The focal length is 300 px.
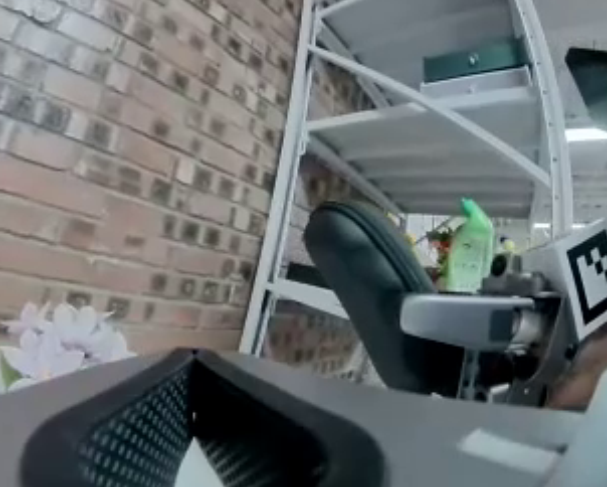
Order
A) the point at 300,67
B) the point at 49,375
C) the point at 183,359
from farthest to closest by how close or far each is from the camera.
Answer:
the point at 300,67
the point at 49,375
the point at 183,359

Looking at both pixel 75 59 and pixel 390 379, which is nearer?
pixel 390 379

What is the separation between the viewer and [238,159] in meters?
0.706

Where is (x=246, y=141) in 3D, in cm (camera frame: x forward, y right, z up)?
(72.3, -13.3, 25.3)

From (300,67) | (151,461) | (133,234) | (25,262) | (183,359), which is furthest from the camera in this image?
(300,67)

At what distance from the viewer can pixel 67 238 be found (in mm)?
402

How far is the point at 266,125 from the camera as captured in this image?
77.7cm

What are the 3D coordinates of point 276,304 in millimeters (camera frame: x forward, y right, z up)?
(888, -73, -177)

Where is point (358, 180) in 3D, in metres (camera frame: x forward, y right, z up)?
(1.126, 0.204, 0.223)

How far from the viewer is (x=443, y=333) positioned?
0.196 metres

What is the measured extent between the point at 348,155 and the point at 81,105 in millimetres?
798

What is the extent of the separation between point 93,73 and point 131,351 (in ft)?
1.811

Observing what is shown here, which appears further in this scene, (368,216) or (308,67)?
(308,67)

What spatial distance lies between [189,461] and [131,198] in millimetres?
451

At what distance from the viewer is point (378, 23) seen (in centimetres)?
88.8

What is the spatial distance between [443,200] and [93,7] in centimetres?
130.0

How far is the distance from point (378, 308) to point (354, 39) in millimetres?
1084

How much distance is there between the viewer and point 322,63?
3.286 feet

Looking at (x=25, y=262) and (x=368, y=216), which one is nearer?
(x=368, y=216)

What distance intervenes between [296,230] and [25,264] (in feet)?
2.351

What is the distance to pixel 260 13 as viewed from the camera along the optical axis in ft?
2.389

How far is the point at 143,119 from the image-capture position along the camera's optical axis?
49.0 cm

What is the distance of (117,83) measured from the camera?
0.434 meters
